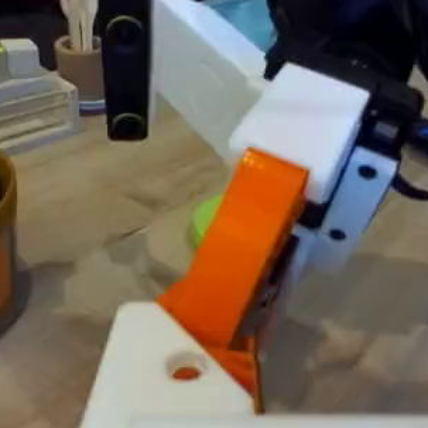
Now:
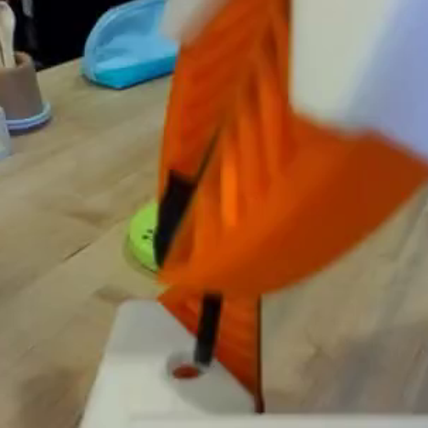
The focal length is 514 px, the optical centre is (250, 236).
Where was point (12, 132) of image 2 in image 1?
[82, 111]
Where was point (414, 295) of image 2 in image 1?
out of view
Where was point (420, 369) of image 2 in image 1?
out of view
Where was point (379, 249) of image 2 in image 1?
[426, 268]
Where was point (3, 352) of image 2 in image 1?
[56, 317]
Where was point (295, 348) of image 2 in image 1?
[334, 353]
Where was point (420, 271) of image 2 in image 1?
out of view
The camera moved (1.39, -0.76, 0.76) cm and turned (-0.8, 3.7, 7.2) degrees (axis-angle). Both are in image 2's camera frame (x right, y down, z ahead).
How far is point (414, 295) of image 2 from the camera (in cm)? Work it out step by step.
Same point in image 1: out of view, so can't triangulate
Depth ≈ 42.3 cm
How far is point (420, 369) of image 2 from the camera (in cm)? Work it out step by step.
Same point in image 1: out of view, so can't triangulate
Depth ≈ 36.2 cm
